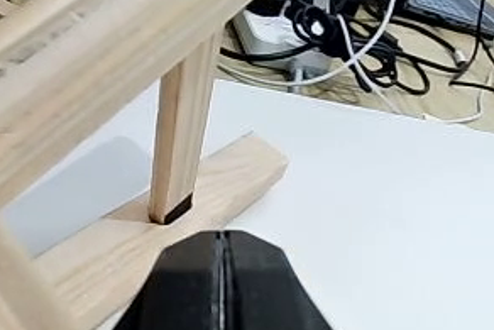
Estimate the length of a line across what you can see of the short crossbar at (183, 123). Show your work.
Physical size: about 2.0 cm
Opposite edges: (157, 119), (206, 127)
Size in the image = sqrt((206 - 157)^2 + (127 - 119)^2) = 50 px
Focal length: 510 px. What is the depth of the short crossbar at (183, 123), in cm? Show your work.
Distance = focal length * physical size / size in the image = 510 * 2.0 / 50 = 20.4 cm
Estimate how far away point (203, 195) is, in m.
0.261
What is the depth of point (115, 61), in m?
0.130
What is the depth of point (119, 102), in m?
0.136
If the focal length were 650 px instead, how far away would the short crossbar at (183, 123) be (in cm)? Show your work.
Distance = focal length * physical size / size in the image = 650 * 2.0 / 50 = 26.0 cm
